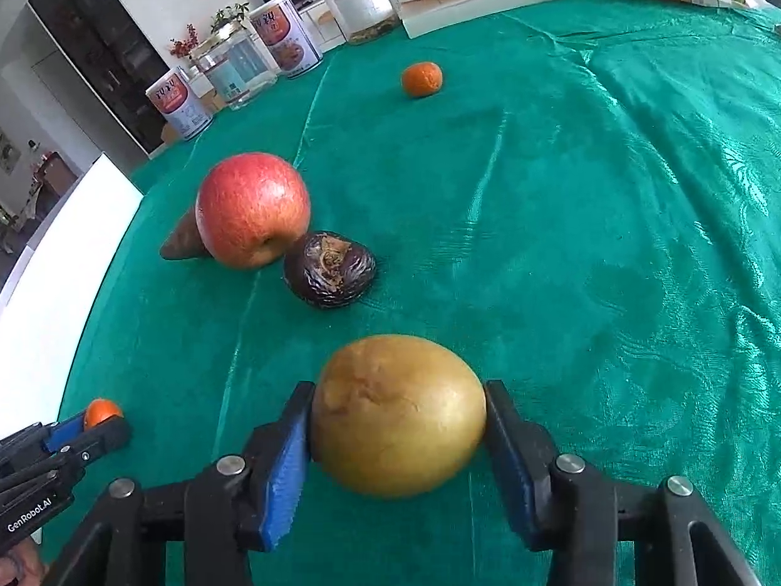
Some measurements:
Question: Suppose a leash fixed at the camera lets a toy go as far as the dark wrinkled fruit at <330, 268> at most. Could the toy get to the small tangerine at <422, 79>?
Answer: No

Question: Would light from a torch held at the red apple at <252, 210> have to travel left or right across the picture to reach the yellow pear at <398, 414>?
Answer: Right

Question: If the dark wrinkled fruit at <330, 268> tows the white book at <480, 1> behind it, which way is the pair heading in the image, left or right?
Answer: Left

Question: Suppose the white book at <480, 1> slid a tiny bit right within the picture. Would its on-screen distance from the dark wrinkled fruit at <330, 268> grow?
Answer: Yes

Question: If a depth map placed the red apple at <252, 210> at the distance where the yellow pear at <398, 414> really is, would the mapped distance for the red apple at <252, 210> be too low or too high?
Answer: Too low

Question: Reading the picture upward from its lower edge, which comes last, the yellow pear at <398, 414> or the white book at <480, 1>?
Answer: The white book

